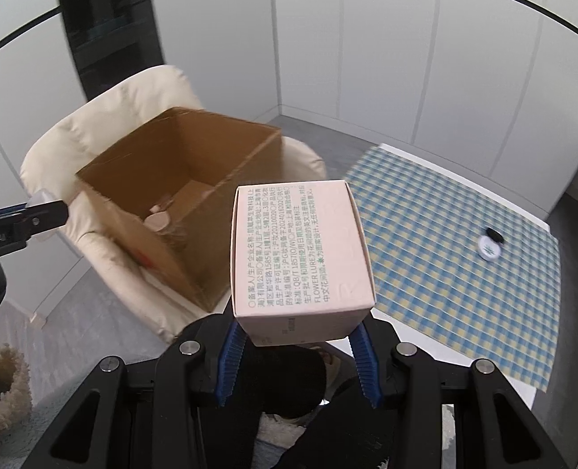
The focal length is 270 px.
Which has the lower depth value, the spot at pixel <148, 238> or the spot at pixel <311, 39>?
The spot at pixel <148, 238>
Please compare the spot at pixel <312, 197> and the spot at pixel <385, 31> and say which is nearer to the camera.
The spot at pixel <312, 197>
hey which is further back, the spot at pixel <352, 270> or the spot at pixel <383, 138>
The spot at pixel <383, 138>
If you stretched a string from the spot at pixel <148, 238> straight to the spot at pixel <69, 206>, how long would it be, in cm?
31.5 cm
Given 18 cm, is the spot at pixel <69, 206> nearer the camera than that? (yes/no)
No
What's the spatial distance between the spot at pixel <311, 39> and the spot at pixel <383, 138>, in cm?
70.0 cm
